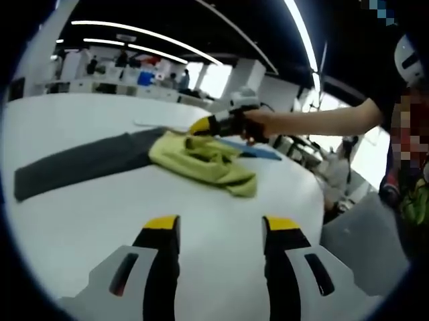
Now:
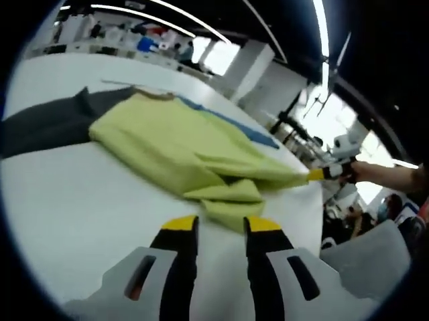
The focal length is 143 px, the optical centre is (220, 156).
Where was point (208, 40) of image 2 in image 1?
[201, 64]
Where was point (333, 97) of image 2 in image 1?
[327, 98]
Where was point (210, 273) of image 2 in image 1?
[247, 229]
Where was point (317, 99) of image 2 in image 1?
[311, 105]
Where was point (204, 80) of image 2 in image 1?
[204, 106]
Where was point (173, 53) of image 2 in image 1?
[171, 82]
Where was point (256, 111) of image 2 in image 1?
hidden
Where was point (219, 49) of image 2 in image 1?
[212, 72]
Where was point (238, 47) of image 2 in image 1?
[230, 67]
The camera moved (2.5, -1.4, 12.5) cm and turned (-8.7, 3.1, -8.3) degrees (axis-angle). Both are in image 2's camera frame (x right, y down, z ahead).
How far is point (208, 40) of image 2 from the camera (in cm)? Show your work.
Same point in image 1: (201, 64)
Lens distortion: too large to triangulate
Estimated depth ≈ 430.5 cm
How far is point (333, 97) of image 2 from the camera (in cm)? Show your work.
Same point in image 1: (327, 98)
Lens distortion: too large to triangulate
Estimated depth ≈ 294.2 cm
